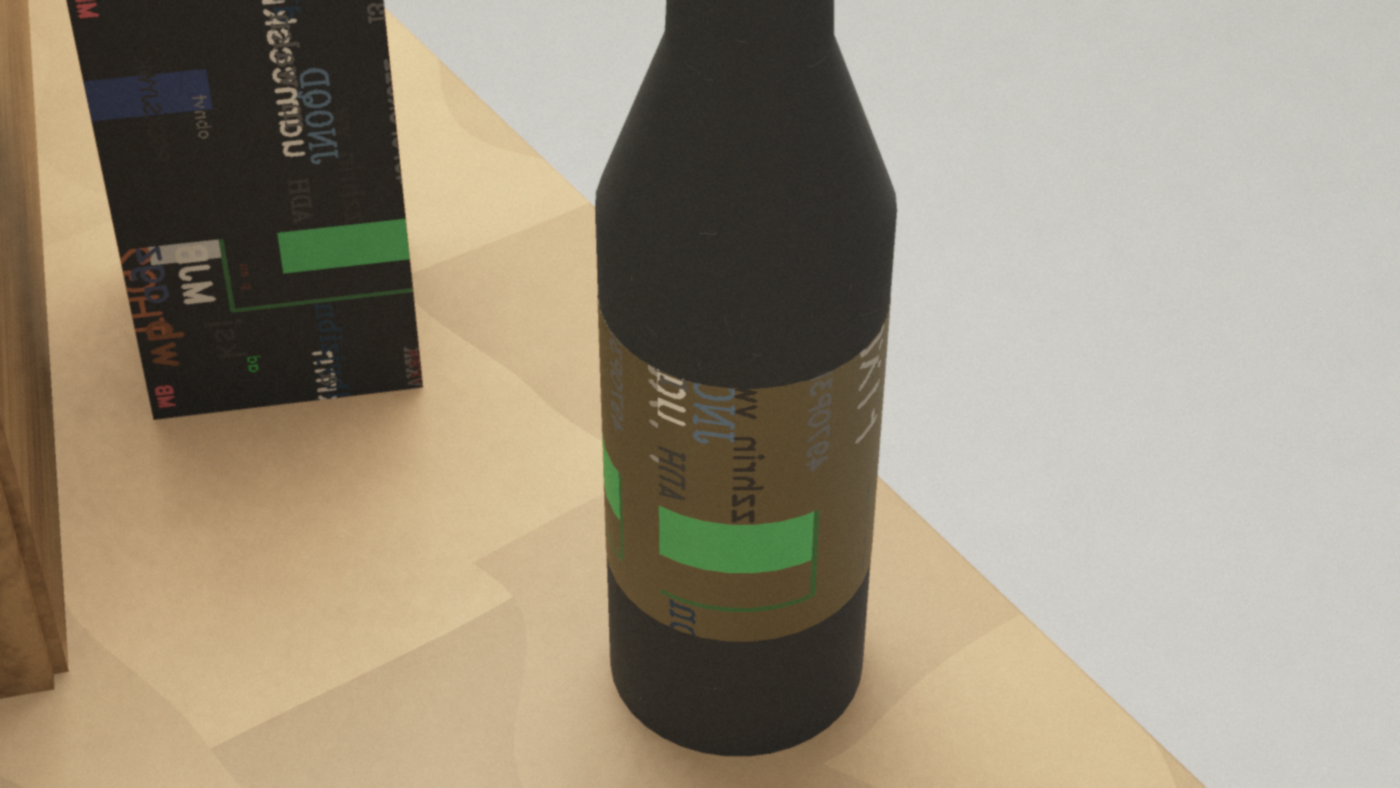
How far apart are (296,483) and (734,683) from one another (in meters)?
0.143

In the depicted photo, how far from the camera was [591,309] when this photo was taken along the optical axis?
26.35 inches

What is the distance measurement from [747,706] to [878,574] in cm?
6.8

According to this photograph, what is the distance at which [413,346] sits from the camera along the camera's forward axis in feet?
2.082

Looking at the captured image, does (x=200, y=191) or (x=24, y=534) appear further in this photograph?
(x=200, y=191)

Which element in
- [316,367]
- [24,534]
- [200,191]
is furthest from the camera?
[316,367]

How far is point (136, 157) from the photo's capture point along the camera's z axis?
1.899 feet

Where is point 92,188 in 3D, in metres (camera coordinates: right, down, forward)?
(-0.176, -0.060, 0.707)

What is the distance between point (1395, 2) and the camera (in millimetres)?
1954

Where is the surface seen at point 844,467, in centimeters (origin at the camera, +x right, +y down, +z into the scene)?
(3.0, 1.5, 50.5)

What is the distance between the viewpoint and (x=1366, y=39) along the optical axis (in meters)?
1.917

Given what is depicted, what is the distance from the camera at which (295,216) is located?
0.599 metres

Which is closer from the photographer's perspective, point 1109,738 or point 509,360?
point 1109,738

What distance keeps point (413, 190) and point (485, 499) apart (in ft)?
0.420

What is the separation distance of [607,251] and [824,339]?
0.150 feet

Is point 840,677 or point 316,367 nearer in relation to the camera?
point 840,677

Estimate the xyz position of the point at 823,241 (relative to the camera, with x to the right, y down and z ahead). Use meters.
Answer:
(0.023, -0.029, 0.462)

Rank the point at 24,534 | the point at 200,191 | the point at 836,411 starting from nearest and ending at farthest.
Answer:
the point at 836,411, the point at 24,534, the point at 200,191

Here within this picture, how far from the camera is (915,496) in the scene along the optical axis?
155.0 cm

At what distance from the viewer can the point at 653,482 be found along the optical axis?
1.657 feet

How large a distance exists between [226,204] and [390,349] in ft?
0.209

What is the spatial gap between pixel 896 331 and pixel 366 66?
43.81 inches

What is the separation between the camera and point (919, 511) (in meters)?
1.541
